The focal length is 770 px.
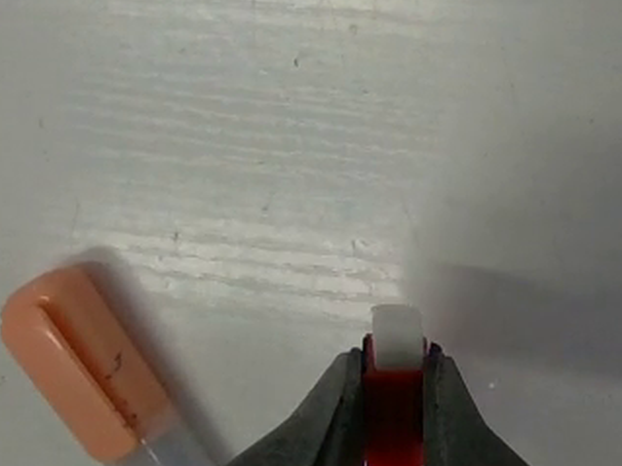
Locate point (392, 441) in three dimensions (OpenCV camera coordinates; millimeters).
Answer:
(14, 36, 130)

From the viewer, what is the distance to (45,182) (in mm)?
183

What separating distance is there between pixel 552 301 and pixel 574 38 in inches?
2.07

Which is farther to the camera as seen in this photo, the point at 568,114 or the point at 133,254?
the point at 133,254

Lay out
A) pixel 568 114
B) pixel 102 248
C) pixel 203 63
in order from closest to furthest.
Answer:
1. pixel 568 114
2. pixel 203 63
3. pixel 102 248

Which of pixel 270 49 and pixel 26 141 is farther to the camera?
pixel 26 141

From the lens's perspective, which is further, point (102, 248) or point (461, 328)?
point (102, 248)

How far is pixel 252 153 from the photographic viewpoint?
0.541 ft

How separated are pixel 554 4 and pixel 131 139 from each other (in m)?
0.092

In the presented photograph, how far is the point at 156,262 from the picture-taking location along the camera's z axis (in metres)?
0.180

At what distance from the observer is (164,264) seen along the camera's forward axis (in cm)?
18.0

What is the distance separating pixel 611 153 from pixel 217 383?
0.104 meters

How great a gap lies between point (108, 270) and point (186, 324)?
0.022m

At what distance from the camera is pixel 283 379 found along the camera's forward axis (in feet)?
0.591

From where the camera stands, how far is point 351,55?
152 millimetres

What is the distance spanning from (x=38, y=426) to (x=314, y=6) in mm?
130

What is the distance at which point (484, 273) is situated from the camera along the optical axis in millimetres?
157

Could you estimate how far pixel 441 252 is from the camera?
6.23 inches

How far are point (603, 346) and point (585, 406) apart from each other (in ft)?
0.050

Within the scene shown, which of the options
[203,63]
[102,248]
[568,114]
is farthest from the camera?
[102,248]

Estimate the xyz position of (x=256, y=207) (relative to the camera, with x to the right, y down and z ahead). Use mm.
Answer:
(-11, -5, 168)

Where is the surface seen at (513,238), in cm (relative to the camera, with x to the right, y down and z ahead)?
(4.1, 0.1, 15.2)

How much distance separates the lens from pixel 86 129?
0.575 ft
